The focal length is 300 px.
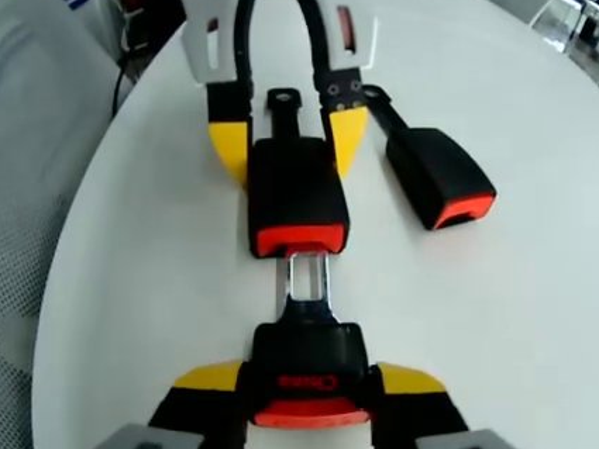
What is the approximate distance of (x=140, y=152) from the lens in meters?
0.198

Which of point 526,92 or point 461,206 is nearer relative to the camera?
point 461,206

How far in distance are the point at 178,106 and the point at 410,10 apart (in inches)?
20.12

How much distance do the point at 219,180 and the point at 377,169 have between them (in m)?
0.104

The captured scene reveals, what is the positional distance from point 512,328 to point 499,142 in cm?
17.6

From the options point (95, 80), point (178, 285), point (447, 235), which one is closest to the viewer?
point (178, 285)

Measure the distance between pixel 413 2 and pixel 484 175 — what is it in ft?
2.009

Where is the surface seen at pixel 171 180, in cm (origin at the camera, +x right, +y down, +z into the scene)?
(-8.4, -2.9, 18.3)

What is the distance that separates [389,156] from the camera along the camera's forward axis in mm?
195

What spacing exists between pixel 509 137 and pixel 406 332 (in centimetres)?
23.3

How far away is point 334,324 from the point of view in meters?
0.120

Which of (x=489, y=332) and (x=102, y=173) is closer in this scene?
(x=489, y=332)

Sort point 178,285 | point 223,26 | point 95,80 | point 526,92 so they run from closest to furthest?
point 223,26
point 178,285
point 95,80
point 526,92

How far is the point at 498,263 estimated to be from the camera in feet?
0.522

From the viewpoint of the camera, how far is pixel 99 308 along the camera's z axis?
13.4cm

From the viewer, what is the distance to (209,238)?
0.161 m

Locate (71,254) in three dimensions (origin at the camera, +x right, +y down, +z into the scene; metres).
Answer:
(-0.147, 0.017, 0.150)

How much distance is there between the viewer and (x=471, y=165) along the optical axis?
0.164m

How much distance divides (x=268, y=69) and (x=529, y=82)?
417 mm

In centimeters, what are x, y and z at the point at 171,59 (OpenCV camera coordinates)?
(-14.6, -19.1, 28.3)

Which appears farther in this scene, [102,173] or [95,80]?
[95,80]

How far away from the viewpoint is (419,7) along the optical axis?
479mm

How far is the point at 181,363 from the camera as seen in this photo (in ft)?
0.405
